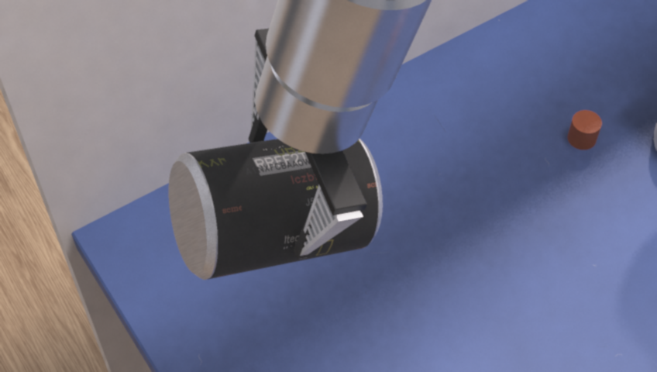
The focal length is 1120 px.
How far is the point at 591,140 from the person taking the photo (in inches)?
41.33

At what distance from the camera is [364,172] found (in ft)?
2.138

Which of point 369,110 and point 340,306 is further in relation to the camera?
point 340,306

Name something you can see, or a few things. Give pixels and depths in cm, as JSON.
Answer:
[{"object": "cylinder", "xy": [584, 129], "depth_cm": 104.1}]

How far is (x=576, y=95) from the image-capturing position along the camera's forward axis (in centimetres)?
109.8

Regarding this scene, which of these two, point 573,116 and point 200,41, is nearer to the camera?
point 200,41

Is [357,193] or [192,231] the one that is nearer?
[357,193]

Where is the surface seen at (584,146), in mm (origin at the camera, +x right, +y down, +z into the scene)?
(241, -38, 1055)

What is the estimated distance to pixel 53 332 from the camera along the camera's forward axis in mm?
1648

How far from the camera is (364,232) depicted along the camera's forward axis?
661 mm

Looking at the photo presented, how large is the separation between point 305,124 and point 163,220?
1.575 feet

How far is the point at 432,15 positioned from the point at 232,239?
1.748 feet

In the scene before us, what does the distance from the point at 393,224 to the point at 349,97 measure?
483 millimetres

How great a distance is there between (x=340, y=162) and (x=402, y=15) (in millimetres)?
111

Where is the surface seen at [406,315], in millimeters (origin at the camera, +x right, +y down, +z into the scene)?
(67, 111, 961)

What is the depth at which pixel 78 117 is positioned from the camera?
90.4 cm

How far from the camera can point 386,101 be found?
1.095m

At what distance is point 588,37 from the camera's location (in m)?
1.141
